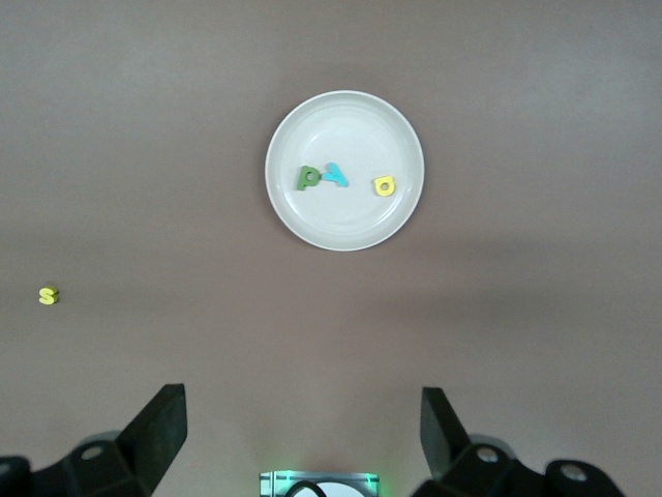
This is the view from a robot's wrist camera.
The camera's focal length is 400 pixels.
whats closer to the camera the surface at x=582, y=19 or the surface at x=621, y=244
The surface at x=582, y=19.
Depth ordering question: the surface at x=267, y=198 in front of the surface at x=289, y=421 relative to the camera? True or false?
True.
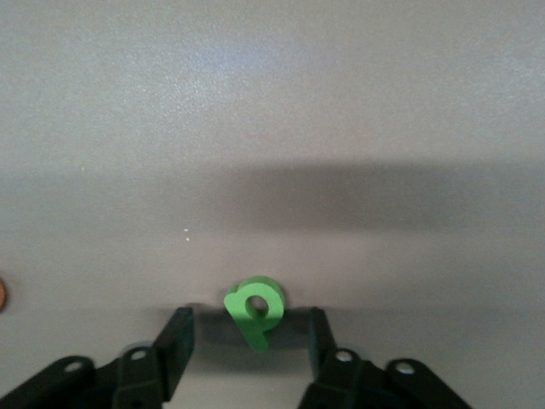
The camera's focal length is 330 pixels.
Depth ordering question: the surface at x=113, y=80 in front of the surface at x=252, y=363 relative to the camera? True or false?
True.
